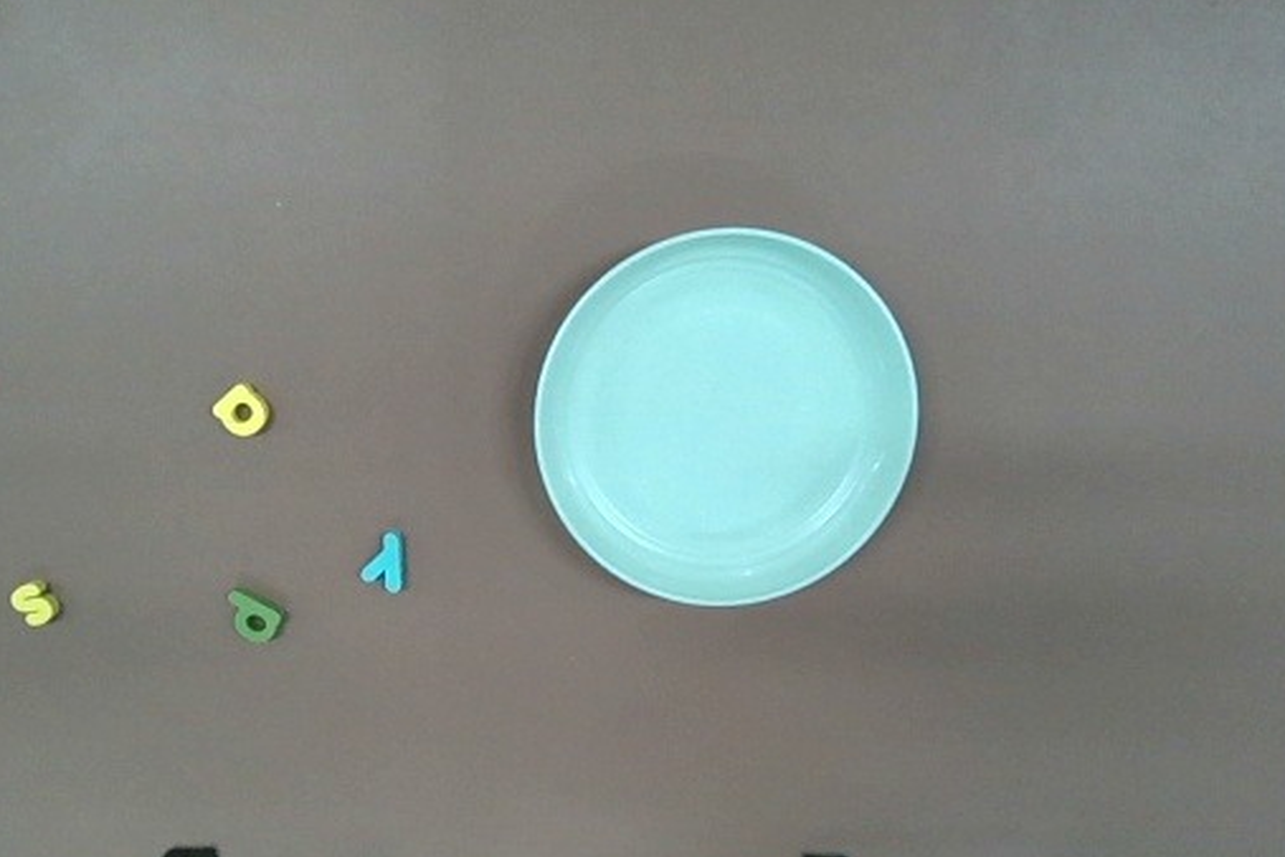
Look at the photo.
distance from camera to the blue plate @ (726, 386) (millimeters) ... 524
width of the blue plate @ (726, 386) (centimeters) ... 19.7
